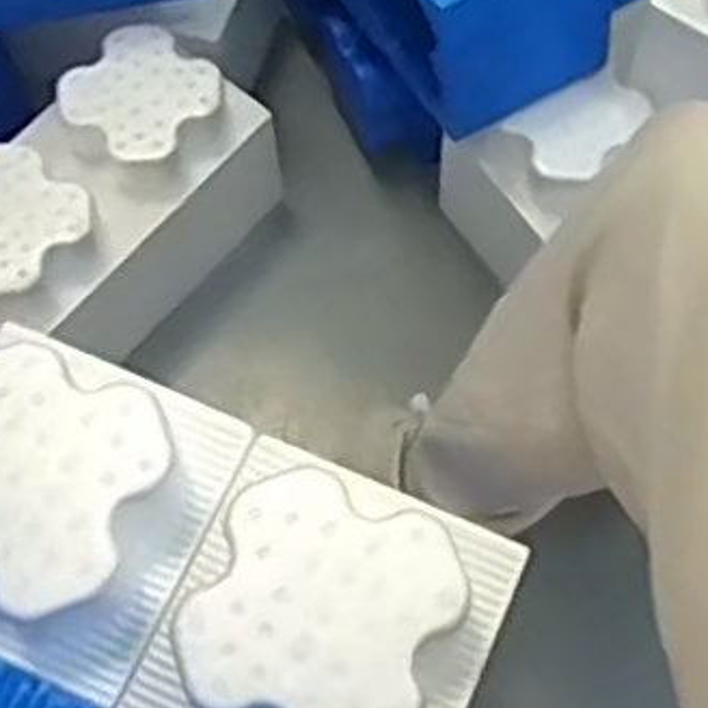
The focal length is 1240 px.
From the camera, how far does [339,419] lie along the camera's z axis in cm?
108.2

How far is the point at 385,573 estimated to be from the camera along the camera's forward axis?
0.555 meters

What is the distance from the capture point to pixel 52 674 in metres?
0.592

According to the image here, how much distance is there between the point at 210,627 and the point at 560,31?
1.919ft

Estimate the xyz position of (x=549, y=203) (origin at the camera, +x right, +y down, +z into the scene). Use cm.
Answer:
(16.0, -12.2, 100.1)

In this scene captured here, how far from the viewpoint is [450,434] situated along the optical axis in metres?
0.798

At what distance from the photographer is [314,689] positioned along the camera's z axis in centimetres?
55.1

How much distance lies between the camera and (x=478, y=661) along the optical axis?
588 mm

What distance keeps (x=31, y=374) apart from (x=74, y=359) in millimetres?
49

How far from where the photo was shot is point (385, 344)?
1108 millimetres

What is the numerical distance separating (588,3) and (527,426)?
1.269 ft

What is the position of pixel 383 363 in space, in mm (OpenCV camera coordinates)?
(26, 8, 1096)

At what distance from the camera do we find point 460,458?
0.810 meters

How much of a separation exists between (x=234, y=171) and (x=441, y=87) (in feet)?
1.042

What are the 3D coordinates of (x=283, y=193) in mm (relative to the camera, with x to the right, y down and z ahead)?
(-68, -158, 1214)

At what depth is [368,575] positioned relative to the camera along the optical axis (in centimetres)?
56.4

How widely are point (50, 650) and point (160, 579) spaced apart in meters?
0.060

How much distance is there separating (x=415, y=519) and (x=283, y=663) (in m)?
0.087
